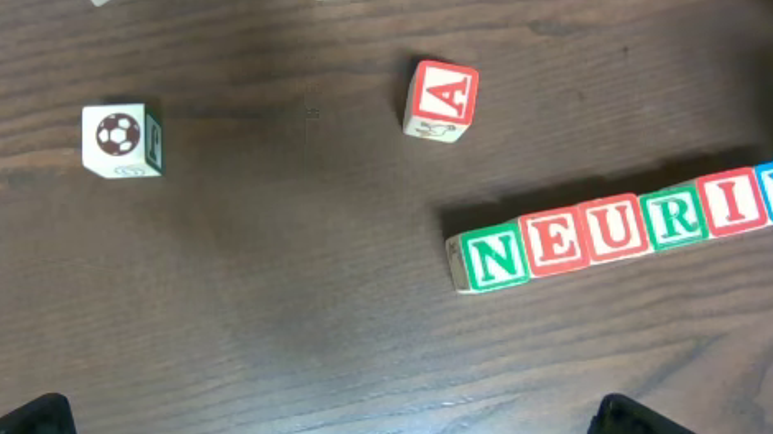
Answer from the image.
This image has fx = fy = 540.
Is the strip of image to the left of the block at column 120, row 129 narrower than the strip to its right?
yes
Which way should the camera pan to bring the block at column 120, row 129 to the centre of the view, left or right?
left
